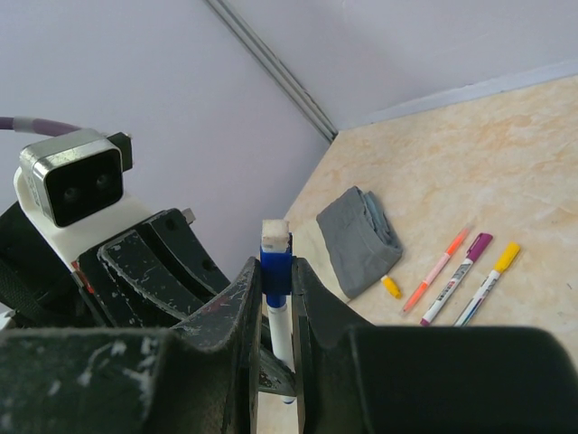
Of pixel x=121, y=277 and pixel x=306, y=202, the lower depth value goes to pixel x=121, y=277.
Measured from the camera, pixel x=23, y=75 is 0.624 metres away.
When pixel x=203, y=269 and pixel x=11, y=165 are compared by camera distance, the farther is pixel x=11, y=165.
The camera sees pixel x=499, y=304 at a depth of 0.381 metres.
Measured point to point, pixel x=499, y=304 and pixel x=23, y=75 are 0.822 metres apart.
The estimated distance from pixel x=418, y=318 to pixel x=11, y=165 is 0.713 metres.
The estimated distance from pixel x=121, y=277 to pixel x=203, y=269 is 0.043 metres.
